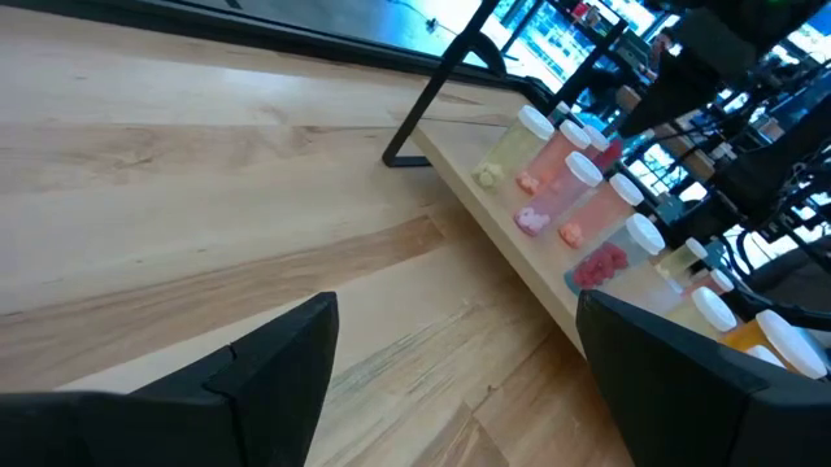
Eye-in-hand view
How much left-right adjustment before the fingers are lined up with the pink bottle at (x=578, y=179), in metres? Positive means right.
+0.091
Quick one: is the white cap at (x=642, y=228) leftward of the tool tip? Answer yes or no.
no
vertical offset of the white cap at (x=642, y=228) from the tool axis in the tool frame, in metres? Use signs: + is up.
-0.027
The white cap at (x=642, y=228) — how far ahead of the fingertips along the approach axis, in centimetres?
14.7
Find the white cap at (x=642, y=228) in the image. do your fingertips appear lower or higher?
lower
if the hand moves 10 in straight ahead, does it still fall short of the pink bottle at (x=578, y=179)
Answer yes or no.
no
